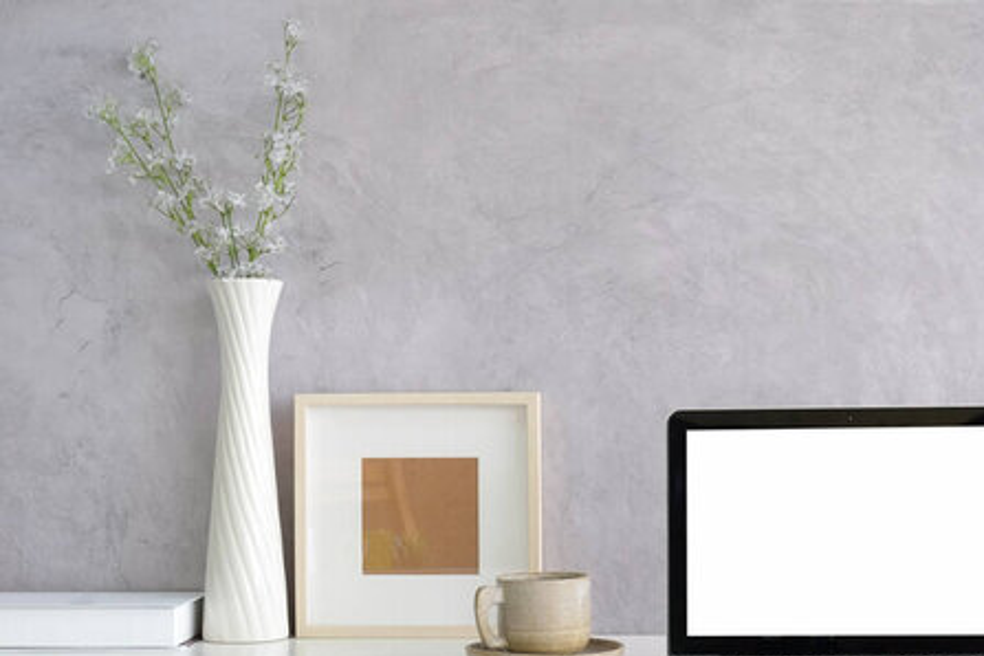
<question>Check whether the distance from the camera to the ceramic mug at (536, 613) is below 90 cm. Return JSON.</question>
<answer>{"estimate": false}</answer>
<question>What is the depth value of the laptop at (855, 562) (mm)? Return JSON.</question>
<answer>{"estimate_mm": 1924}</answer>
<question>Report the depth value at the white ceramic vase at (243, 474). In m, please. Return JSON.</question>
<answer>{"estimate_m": 2.061}</answer>
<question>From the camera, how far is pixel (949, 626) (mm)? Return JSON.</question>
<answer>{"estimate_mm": 1905}</answer>
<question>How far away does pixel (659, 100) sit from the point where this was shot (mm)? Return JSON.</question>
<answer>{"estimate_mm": 2119}</answer>
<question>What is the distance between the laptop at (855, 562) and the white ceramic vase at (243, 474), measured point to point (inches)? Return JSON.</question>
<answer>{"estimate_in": 22.6}</answer>
